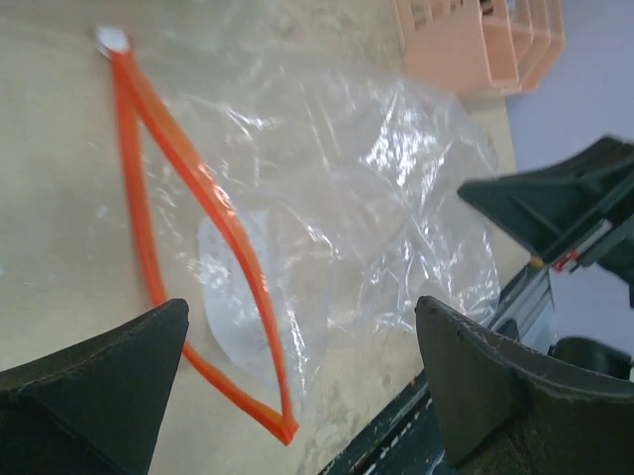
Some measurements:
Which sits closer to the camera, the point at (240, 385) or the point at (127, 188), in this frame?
the point at (127, 188)
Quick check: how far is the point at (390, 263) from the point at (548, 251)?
about 14.4 centimeters
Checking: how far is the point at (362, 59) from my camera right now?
about 37.9 centimeters
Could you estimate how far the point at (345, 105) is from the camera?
about 35.7 centimeters
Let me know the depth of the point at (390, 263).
about 39.0 centimeters
